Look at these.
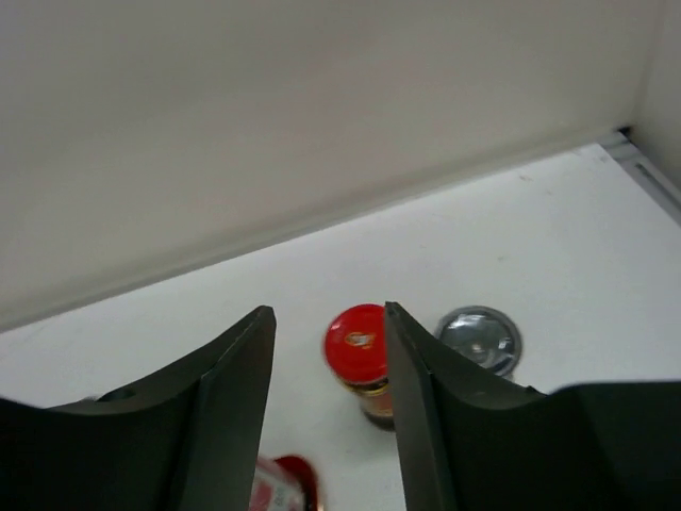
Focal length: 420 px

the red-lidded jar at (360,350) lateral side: right
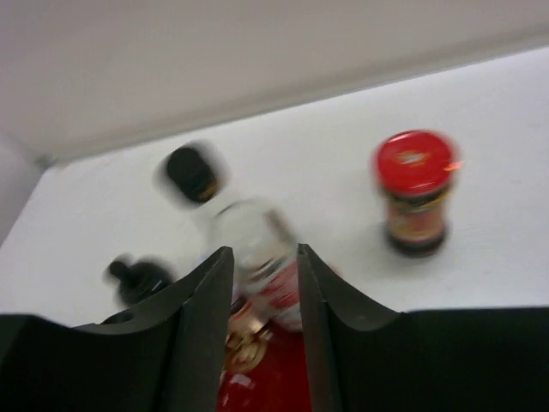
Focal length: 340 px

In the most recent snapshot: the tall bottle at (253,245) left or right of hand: left
